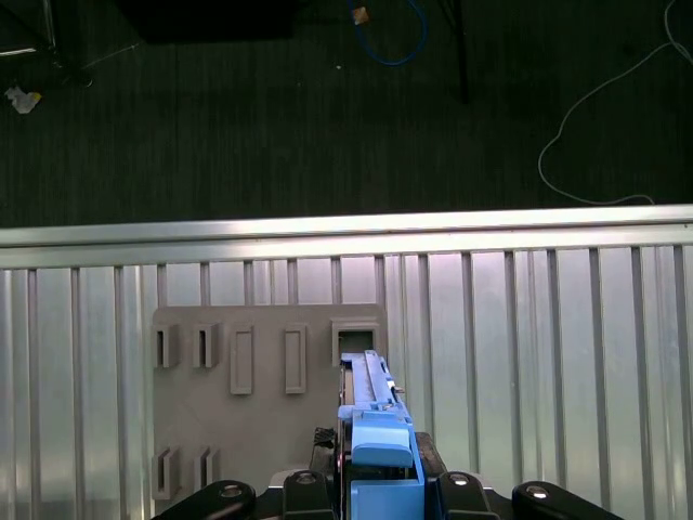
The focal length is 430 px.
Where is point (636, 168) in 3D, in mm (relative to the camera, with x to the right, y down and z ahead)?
(838, -281, 1228)

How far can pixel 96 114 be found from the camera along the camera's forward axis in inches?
46.87

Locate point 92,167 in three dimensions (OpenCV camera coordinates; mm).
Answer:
(-712, -275, 1188)

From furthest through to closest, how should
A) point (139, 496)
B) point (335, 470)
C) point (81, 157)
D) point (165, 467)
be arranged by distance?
point (81, 157) > point (139, 496) > point (165, 467) > point (335, 470)

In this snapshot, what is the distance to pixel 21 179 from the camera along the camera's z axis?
1184 mm

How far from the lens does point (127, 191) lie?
118.9 cm

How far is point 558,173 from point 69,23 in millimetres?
1447

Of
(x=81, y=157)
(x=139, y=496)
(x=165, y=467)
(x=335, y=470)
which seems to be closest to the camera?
(x=335, y=470)

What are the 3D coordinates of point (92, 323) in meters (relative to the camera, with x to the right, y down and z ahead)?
(-0.231, 0.053, 0.386)

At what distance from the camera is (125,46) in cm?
119.6

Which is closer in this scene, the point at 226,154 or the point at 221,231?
the point at 221,231

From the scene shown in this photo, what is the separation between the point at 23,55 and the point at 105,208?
42.7 centimetres

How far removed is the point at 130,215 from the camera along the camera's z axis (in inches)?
46.80

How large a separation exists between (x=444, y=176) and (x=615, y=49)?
63.6cm

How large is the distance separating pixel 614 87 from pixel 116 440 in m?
1.468

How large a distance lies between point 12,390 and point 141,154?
0.953 metres

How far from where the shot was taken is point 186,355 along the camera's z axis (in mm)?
375

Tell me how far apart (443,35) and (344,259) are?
109.5 centimetres

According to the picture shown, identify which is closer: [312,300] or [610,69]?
[312,300]

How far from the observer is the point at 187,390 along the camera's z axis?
14.79 inches

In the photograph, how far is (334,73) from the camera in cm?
120.8

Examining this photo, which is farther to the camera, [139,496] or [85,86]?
[85,86]

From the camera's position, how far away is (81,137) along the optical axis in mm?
1189
